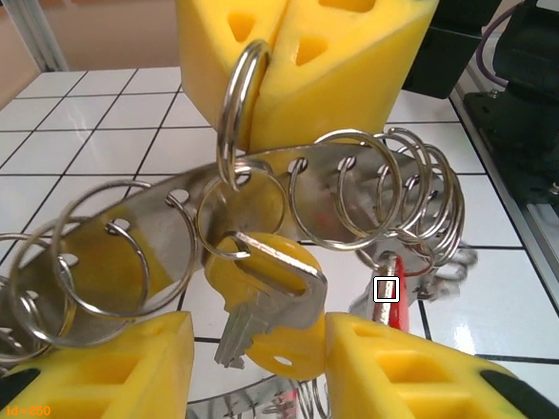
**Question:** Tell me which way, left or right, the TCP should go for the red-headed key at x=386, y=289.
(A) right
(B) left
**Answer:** (A)

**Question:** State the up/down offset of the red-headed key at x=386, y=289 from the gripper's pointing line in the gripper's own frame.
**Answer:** 0.3 cm up

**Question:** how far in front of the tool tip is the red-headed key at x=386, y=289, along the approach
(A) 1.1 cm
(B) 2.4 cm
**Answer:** (A)

